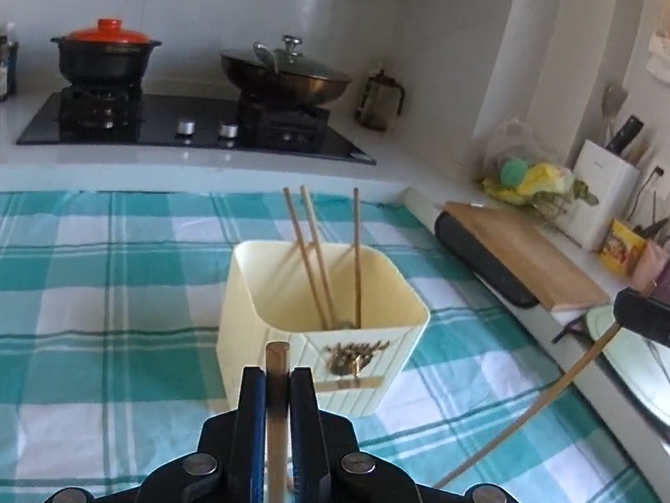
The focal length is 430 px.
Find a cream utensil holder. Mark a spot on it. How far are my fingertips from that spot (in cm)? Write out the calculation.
Where the fingertips would meet: pixel (272, 382), depth ≈ 13.1 cm
Cream utensil holder: pixel (358, 374), depth ≈ 34.6 cm
Ahead = object depth − fingertip depth = 34.6 − 13.1 = 21.5 cm
Right of the fingertips ≈ 7.2 cm
Down from the fingertips ≈ 5.1 cm
Distance = √(ahead² + right² + down²) = √(21.5² + 7.2² + 5.1²) = 23.2 cm
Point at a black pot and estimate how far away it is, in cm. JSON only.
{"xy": [95, 63], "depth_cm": 73.4}
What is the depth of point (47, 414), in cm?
32.3
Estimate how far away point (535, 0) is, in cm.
74.4
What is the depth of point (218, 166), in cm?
71.2
